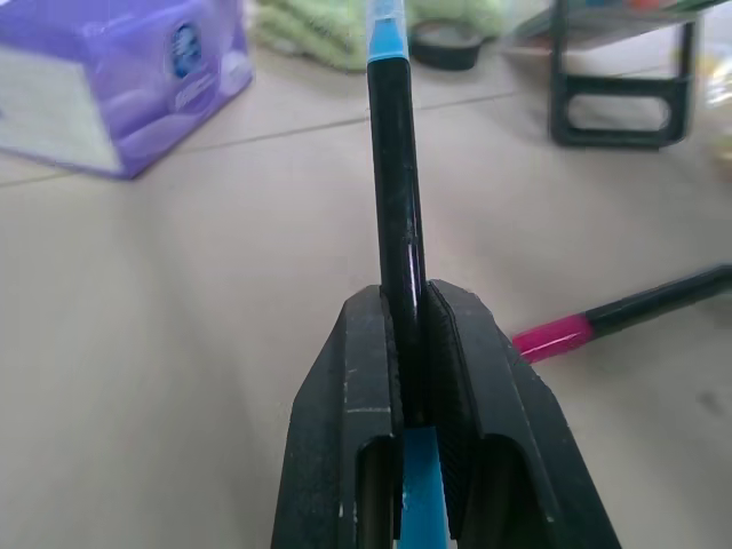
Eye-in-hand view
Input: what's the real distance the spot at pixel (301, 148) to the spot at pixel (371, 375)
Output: around 19.5 centimetres
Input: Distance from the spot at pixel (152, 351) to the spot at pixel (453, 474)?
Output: around 11.3 centimetres
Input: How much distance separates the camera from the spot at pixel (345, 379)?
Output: around 6.4 centimetres
